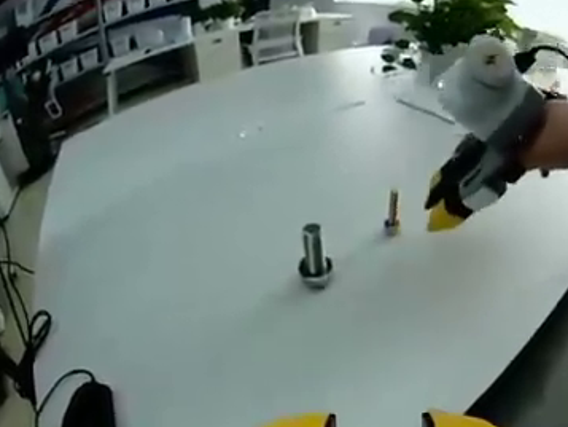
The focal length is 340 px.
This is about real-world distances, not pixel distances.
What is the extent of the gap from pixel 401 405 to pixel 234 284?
21.4 centimetres

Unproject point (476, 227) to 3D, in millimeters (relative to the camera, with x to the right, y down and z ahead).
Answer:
(243, 12, 379)

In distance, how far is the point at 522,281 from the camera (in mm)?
300

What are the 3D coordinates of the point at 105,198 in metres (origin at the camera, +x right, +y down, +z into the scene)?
(-0.342, -0.040, 0.576)

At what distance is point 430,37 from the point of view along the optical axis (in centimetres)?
87.6

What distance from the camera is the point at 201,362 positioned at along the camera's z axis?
29.2cm

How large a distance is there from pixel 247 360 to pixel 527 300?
0.296 meters

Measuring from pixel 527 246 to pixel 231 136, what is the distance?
0.565 metres

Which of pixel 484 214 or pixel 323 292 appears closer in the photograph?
pixel 323 292

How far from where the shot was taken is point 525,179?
1.494 ft

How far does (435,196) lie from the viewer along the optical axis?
33.0 cm

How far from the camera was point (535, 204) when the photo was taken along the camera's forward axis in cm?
40.2

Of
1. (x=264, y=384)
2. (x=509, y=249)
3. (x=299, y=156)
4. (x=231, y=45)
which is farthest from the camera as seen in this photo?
(x=231, y=45)

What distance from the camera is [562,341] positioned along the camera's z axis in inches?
9.17

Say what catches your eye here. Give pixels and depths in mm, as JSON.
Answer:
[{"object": "round white table", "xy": [194, 196], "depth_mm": 517}, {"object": "large threaded stud", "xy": [315, 252], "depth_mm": 321}, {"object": "potted plant", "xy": [457, 5], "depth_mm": 813}]

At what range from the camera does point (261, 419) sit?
24.1 cm

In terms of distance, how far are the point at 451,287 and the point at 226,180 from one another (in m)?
0.372

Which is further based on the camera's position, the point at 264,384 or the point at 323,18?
the point at 323,18
